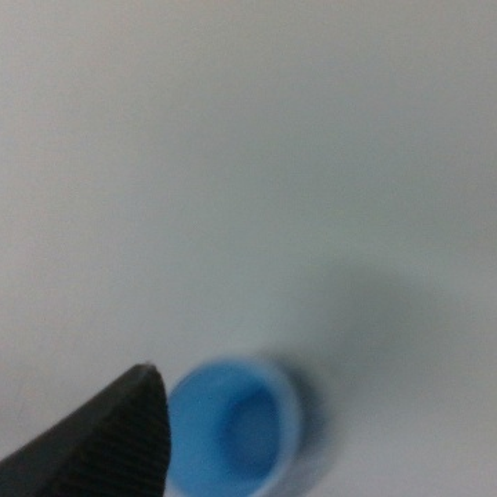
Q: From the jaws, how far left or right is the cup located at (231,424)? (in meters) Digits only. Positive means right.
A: -0.057
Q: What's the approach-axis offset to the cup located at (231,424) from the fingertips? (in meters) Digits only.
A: 0.195
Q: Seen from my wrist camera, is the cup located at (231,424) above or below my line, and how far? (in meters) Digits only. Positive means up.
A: -0.141
